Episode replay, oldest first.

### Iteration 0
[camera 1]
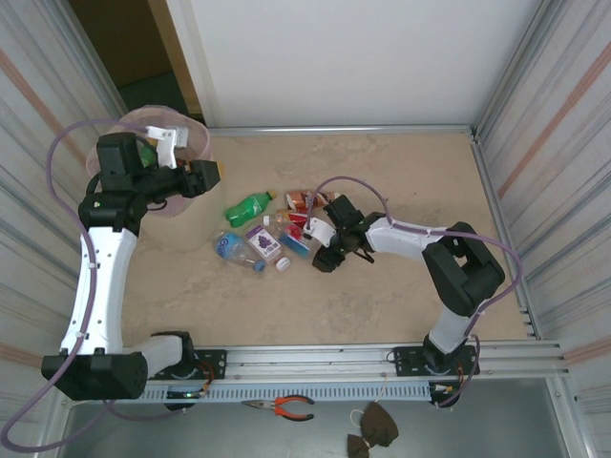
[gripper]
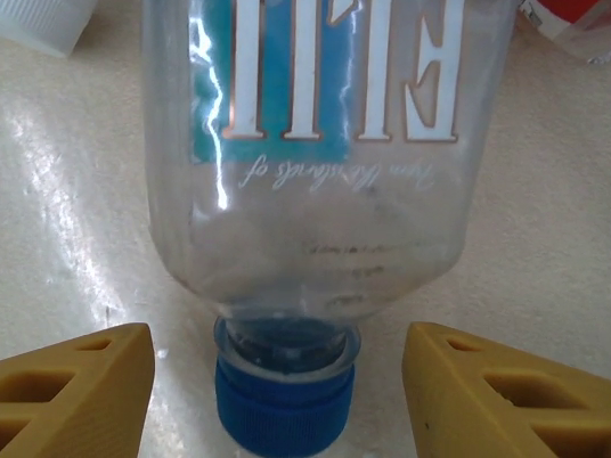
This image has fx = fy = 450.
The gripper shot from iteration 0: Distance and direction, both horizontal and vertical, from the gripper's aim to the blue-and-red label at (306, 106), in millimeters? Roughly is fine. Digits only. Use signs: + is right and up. [4, 55]

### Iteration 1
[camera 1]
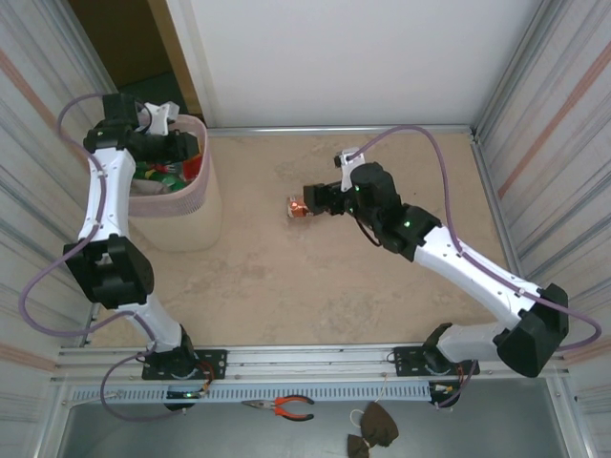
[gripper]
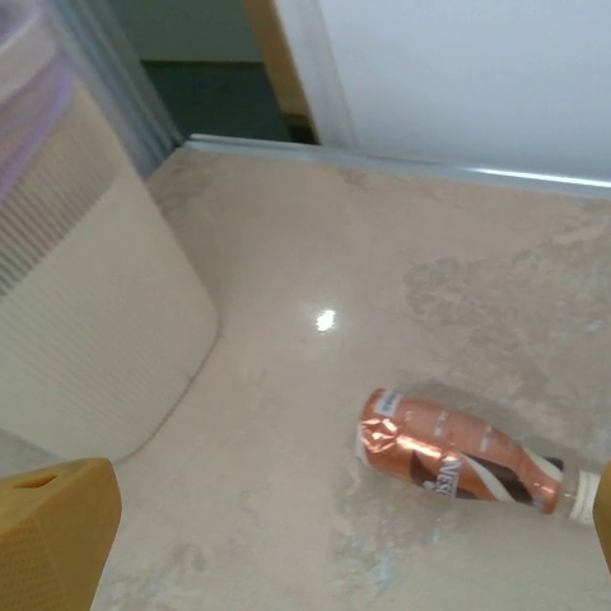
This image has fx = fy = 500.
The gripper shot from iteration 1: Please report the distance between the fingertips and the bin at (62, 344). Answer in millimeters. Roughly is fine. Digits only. 323
